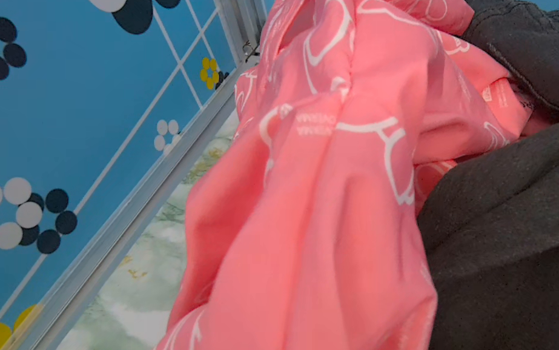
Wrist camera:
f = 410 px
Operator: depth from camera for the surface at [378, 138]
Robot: 9.0 centimeters
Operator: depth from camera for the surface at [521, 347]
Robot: 11.6 centimeters
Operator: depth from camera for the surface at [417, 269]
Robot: 8.5 centimeters
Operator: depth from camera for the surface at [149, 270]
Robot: 28.5 centimeters
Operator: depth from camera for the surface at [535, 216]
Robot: 12.0 centimeters
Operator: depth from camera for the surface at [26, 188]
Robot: 34.0 centimeters
